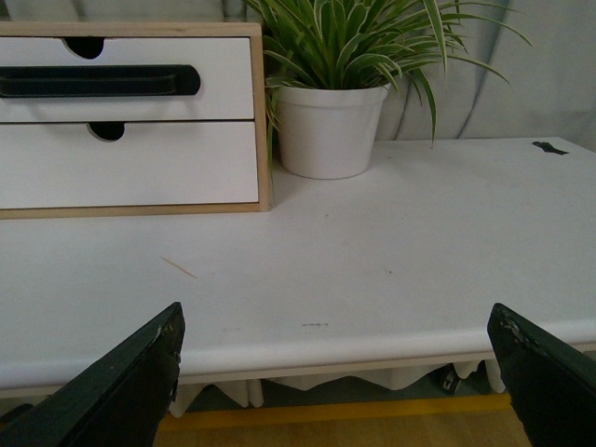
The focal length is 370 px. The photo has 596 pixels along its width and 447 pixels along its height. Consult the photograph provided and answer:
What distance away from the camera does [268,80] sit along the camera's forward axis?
0.472 m

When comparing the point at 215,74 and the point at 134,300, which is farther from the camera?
the point at 215,74

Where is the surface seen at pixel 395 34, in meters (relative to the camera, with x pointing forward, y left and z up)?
(0.461, -0.121, 0.242)

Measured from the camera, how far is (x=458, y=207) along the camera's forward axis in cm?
49.0

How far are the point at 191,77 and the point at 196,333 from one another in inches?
9.76

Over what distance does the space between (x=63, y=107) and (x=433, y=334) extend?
42.1 centimetres

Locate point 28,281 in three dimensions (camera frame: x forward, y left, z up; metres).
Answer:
(0.360, 0.265, -0.053)

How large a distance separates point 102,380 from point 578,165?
2.485ft

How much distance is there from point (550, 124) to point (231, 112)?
663mm

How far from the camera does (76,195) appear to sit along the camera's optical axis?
0.443 m

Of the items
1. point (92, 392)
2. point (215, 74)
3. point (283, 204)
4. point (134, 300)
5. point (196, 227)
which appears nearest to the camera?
point (92, 392)

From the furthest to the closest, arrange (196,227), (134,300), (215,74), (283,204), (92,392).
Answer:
(283,204)
(196,227)
(215,74)
(134,300)
(92,392)

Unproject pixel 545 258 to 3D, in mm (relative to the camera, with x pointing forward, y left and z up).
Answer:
(389, -261, -32)

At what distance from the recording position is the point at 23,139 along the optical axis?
0.399 meters

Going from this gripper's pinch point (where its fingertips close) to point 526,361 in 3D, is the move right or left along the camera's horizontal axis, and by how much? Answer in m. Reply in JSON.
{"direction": "right", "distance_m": 0.045}

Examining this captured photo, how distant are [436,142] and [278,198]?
381mm

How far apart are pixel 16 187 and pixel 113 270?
17.9 centimetres

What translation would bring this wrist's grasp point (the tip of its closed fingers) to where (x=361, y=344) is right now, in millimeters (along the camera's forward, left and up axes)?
(192, -42, -69)

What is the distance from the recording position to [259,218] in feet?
1.517

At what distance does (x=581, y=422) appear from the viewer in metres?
0.072

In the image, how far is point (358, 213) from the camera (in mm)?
476

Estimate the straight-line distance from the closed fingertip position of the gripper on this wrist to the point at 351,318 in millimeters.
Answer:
224

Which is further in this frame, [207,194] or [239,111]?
[207,194]

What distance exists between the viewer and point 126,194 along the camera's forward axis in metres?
0.446

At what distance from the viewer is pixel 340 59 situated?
477 mm

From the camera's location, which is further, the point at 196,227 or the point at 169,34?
the point at 196,227

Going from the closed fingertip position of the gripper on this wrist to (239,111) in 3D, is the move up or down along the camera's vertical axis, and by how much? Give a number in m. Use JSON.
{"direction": "up", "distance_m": 0.148}
